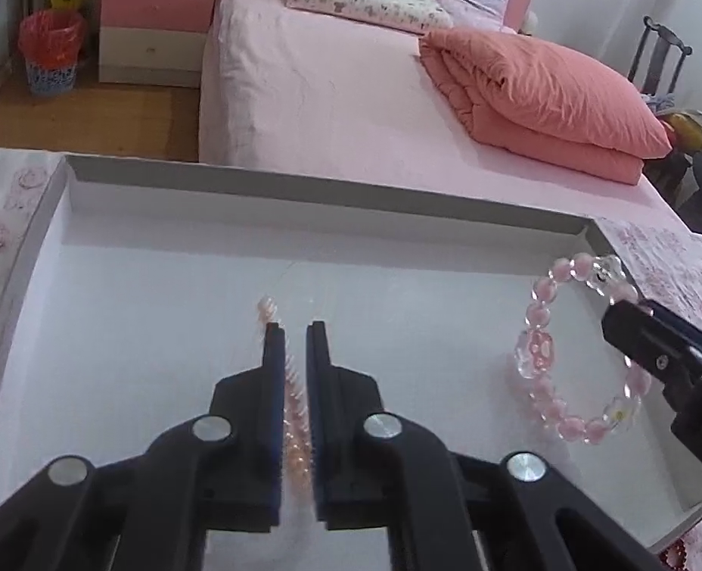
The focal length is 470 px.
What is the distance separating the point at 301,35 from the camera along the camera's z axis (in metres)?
1.23

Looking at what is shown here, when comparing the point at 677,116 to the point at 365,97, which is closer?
the point at 365,97

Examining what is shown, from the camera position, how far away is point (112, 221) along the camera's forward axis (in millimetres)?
199

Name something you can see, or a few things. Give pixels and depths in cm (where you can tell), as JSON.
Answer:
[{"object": "pearl strand", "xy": [295, 412]}, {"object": "tray", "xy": [48, 276], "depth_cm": 16.8}]

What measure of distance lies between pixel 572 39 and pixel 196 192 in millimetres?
2861

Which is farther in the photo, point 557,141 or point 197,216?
point 557,141

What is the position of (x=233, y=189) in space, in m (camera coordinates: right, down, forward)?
(-0.056, -0.046, 0.215)

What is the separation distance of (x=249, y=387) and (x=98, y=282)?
0.13m

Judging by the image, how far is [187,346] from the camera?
0.18 meters

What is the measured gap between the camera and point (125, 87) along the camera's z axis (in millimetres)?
1548

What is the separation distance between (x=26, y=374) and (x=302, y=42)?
1.27 m

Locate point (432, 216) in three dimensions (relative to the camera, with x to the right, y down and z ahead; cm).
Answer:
(4.6, -3.7, 25.6)

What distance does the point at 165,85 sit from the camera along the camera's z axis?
162.0 cm

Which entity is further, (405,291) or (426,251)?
(426,251)

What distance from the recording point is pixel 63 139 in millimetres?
1268

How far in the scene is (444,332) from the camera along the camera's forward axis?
228 mm

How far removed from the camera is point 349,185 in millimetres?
233

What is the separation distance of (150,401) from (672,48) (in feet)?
9.69
